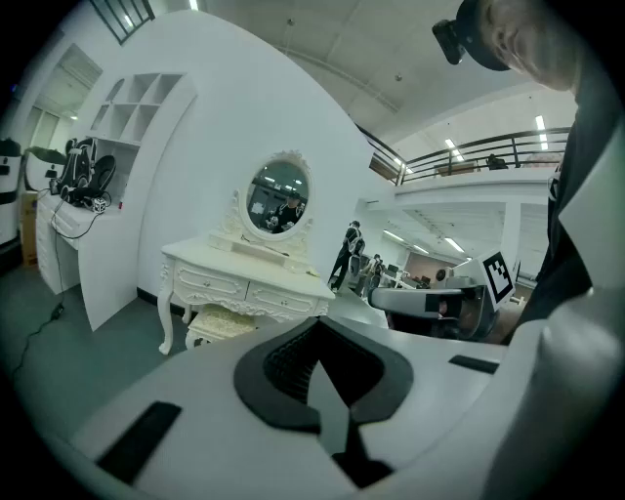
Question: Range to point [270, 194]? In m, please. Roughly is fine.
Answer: 1.08

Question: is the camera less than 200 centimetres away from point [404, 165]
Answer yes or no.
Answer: no

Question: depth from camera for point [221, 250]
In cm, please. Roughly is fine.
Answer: 89

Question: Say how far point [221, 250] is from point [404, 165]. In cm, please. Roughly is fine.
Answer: 435

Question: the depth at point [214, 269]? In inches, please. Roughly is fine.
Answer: 25

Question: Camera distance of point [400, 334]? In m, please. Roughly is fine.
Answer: 0.07

